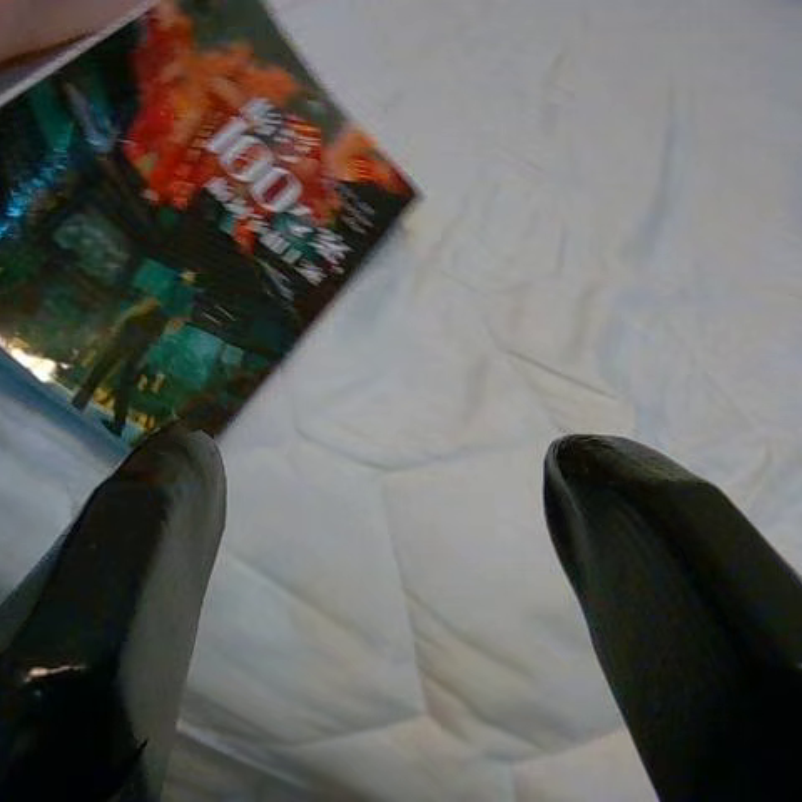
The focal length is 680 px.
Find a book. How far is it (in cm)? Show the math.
Position in the image: (172, 201)
Edges: (41, 79), (278, 363)
Apparent span = √((278 − 41)² + (363 − 79)²) = 370 px
True span ≈ 14.1 cm
Distance = focal length × true span ÷ apparent span = 680 × 14.1 ÷ 370 = 25.9 cm
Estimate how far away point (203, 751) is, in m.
0.266
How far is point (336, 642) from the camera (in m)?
0.250
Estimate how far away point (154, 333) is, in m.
0.267
